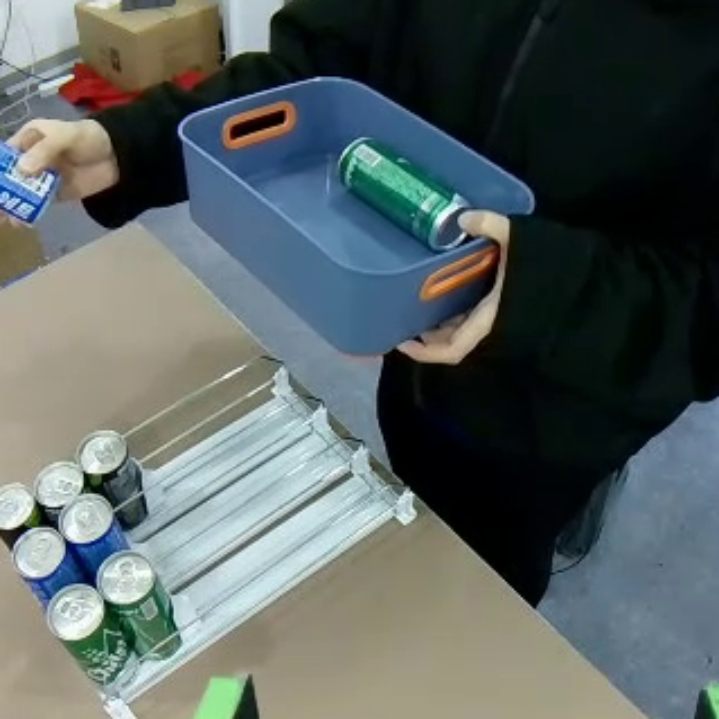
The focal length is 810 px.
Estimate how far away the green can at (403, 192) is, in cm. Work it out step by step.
Actual size ~ 5.0 cm
Edge pixels: (388, 217), (419, 170)
Apparent size = sqrt((419 - 388)**2 + (217 - 170)**2) = 56 px
Depth = focal length * actual size / apparent size = 810 * 5.0 / 56 = 72.3 cm
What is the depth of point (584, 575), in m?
1.861
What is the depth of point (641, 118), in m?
0.612
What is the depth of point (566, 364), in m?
0.664
